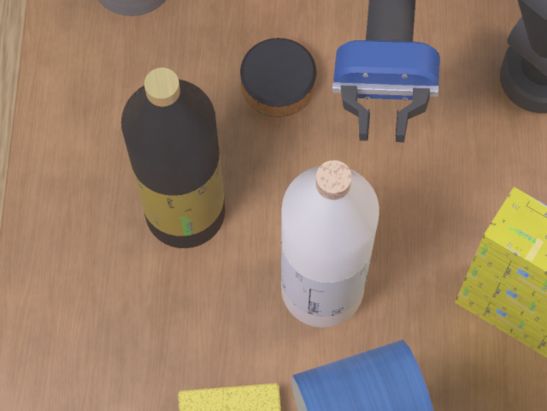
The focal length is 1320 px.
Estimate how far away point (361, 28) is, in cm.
152.4
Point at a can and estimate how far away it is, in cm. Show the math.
Location: (278, 77)
Endpoints: (278, 38), (278, 116)
Apparent span = 116 − 38 = 78 px
Physical span ≈ 8.9 cm
Distance = focal length × physical span ÷ apparent span = 1320 × 8.9 ÷ 78 = 150.6 cm
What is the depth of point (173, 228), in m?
1.370
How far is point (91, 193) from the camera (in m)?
1.451
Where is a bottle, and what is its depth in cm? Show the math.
Location: (175, 159)
Endpoints: (131, 162), (218, 153)
Apparent span = √((218 − 131)² + (162 − 153)²) = 87 px
Physical span ≈ 8.5 cm
Distance = focal length × physical span ÷ apparent span = 1320 × 8.5 ÷ 87 = 129.0 cm
